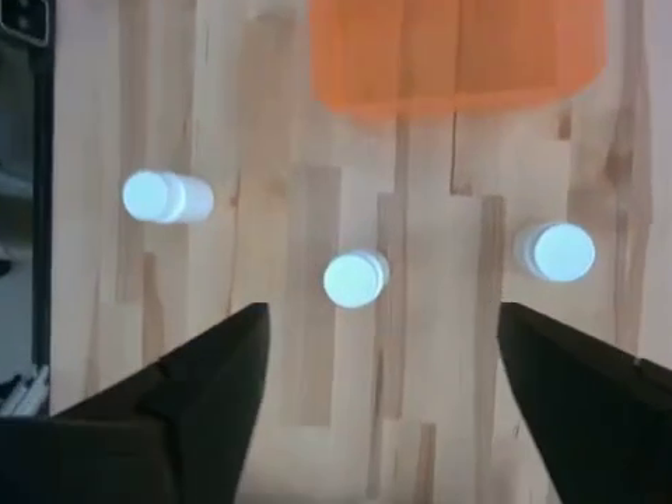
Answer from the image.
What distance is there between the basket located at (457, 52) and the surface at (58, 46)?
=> 35.9 cm
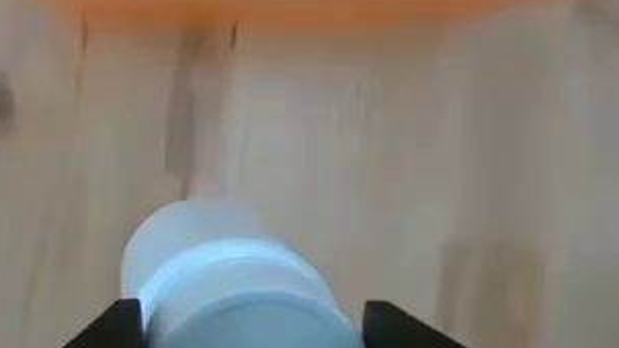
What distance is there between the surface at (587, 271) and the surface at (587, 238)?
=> 1.3 cm
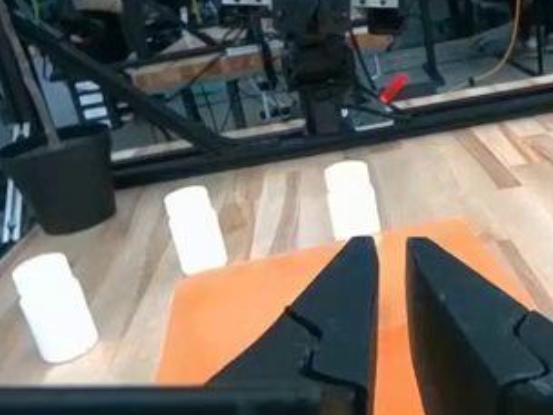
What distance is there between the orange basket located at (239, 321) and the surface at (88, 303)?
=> 21.8 cm
